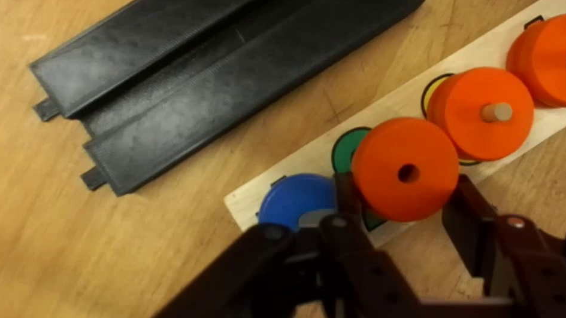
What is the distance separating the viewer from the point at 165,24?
178 millimetres

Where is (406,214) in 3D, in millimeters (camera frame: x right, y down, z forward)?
(43, 19, 150)

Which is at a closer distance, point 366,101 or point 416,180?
point 416,180

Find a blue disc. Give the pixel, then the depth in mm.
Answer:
(297, 199), 170 mm

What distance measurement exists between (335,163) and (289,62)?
0.151 ft

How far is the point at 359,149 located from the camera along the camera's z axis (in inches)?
6.09

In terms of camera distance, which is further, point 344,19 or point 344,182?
point 344,19

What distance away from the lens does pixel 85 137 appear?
19.5 centimetres

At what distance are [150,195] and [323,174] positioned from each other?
0.075m

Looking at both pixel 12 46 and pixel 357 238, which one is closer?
pixel 357 238

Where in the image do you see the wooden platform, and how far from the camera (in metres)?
(395, 106), 0.185 metres

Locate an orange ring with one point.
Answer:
(406, 170)

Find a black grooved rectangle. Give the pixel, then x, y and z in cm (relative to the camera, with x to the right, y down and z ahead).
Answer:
(226,63), at (-2.2, -3.9, 17.9)

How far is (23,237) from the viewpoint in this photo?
19.7 centimetres

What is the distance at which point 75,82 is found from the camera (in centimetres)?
17.9

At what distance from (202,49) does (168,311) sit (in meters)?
0.123

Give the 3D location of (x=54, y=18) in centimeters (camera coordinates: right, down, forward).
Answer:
(-9.6, -5.9, 19.3)

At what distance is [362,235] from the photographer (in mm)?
118

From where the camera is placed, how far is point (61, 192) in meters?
0.196

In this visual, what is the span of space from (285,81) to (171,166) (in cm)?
5.7

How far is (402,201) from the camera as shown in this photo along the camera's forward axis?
150 millimetres
